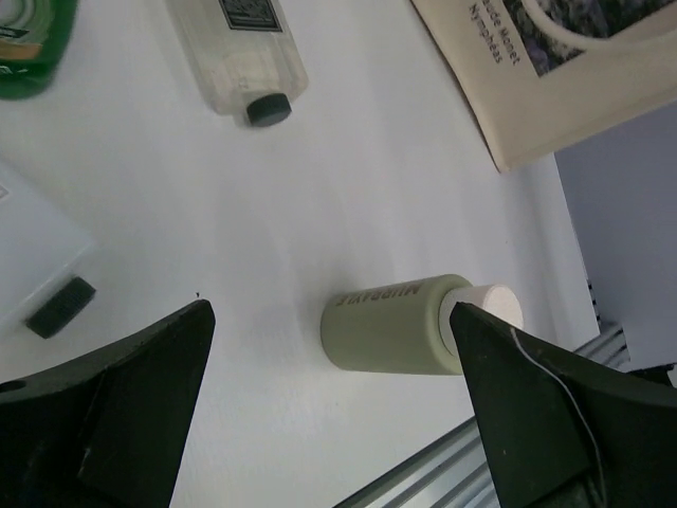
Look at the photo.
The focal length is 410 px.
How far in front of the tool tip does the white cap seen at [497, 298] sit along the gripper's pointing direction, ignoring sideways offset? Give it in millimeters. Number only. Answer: 66
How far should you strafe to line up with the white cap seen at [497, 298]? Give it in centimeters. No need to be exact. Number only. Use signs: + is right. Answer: 10
